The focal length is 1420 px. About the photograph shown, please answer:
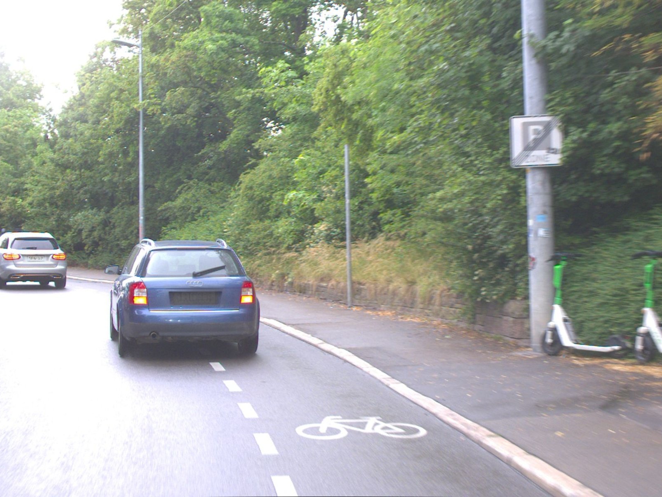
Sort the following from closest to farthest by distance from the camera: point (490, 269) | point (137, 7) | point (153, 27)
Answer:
point (490, 269)
point (153, 27)
point (137, 7)

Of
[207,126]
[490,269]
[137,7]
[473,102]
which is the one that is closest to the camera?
[473,102]

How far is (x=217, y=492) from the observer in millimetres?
8548

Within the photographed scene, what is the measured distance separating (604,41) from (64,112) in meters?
51.4

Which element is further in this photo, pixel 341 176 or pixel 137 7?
pixel 137 7

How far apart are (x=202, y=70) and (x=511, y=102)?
90.5ft

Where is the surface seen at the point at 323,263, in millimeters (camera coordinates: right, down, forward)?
(-159, 318, 30021)

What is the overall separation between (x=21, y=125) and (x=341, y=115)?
118 ft

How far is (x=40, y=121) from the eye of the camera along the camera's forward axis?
65.4 metres

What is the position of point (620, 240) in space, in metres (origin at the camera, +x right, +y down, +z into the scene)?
(3.35, -0.09, 16.40)

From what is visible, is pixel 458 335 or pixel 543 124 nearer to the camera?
pixel 543 124

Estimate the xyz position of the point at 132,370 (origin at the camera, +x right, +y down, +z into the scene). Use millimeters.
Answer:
(-2236, 1355, 15927)

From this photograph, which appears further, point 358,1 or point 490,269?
point 358,1

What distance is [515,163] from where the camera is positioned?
17760 mm

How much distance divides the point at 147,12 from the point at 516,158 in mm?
36719

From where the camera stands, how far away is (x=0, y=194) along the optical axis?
64371mm

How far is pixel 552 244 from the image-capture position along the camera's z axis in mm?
16361

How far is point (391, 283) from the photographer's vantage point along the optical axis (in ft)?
81.5

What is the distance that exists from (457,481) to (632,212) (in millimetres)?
8638

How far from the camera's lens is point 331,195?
3251 cm

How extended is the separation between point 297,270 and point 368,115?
4.31m

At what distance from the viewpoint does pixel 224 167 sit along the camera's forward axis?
4569cm

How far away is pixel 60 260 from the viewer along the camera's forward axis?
35943mm
